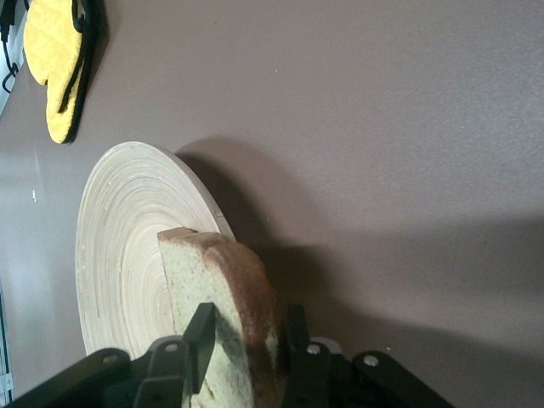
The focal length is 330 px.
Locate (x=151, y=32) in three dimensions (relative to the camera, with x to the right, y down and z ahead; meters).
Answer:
(-0.115, -0.163, 0.307)

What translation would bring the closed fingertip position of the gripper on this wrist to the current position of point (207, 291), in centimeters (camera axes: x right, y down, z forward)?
(-2.3, -1.6, 0.2)

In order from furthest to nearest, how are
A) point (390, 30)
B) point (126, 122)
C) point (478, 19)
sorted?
1. point (126, 122)
2. point (390, 30)
3. point (478, 19)

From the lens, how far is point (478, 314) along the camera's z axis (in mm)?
135

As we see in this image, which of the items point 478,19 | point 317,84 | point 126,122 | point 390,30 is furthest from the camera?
point 126,122

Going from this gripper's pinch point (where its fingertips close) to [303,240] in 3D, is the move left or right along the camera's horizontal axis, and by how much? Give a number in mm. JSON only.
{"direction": "right", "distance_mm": 28}

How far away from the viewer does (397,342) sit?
0.160 meters

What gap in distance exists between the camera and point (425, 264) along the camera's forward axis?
0.489ft

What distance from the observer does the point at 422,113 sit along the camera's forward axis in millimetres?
145

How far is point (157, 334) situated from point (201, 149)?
18.0cm

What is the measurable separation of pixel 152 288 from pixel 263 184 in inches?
6.59

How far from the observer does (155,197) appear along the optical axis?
272 millimetres

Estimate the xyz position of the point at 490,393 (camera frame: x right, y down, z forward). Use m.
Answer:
(0.089, 0.078, 0.134)

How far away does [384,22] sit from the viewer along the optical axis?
0.155 m

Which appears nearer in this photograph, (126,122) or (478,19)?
(478,19)

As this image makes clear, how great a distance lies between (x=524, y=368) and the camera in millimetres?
126

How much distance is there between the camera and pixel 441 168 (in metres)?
0.142

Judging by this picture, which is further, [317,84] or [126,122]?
[126,122]

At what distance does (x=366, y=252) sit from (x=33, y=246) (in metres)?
0.827

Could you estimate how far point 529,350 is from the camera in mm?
124

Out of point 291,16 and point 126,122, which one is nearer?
point 291,16

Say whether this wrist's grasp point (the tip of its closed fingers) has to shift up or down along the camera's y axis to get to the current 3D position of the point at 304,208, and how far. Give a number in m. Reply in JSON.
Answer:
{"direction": "up", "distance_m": 0.058}

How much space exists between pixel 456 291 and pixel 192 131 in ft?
0.715

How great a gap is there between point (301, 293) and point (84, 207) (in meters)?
0.255

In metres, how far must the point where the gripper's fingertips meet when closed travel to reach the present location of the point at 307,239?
0.059

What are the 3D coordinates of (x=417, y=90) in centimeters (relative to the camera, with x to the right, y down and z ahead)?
(6.4, -5.1, 14.6)

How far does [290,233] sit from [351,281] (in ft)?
0.158
